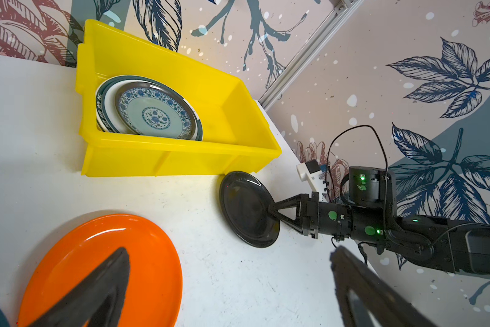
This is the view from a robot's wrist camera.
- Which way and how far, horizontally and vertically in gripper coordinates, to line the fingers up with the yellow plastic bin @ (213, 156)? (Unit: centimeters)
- The gripper should go 2.7cm to the left and 10.1cm down.
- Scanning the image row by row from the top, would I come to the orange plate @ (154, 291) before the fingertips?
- No.
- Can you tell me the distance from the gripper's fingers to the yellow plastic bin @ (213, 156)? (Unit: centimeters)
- 26.6cm, roughly.
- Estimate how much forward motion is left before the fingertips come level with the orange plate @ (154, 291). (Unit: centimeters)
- Something like 8.2cm.
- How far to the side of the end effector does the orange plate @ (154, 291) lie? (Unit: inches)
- Around 3.6in to the left.
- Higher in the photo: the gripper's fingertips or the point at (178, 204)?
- In the photo, the point at (178, 204) appears higher than the gripper's fingertips.
